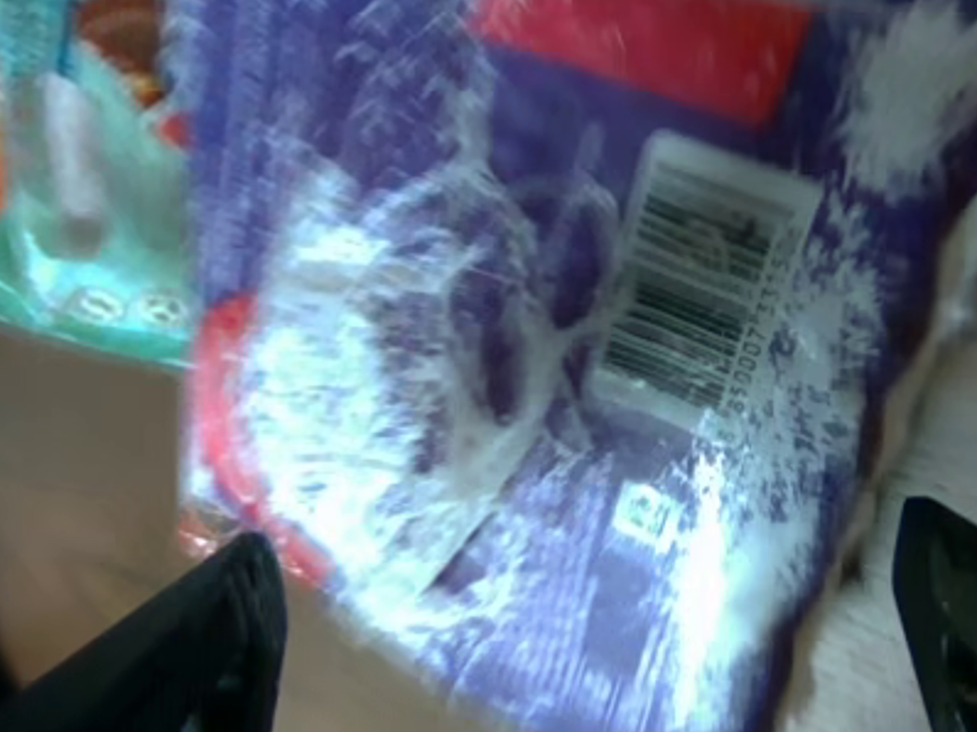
To make the purple-pink pack @ column 624, row 109 bump the pale green plastic packet @ column 72, row 271 by a sideways shove, should the shove go rightward or leftward, as the camera sees it?
(1) rightward
(2) leftward

(2) leftward

With a dark bar growing down from the image's top, would the purple-pink pack @ column 624, row 109 stay uncovered longer than the pale green plastic packet @ column 72, row 271?
(1) yes
(2) no

(2) no

Which sits closer to the frame's left border: the purple-pink pack @ column 624, row 109 or the pale green plastic packet @ column 72, row 271?
(1) the pale green plastic packet
(2) the purple-pink pack

(1) the pale green plastic packet

Someone says the pale green plastic packet @ column 72, row 271 is farther from the camera than the purple-pink pack @ column 624, row 109. Are they right?
(1) yes
(2) no

(1) yes

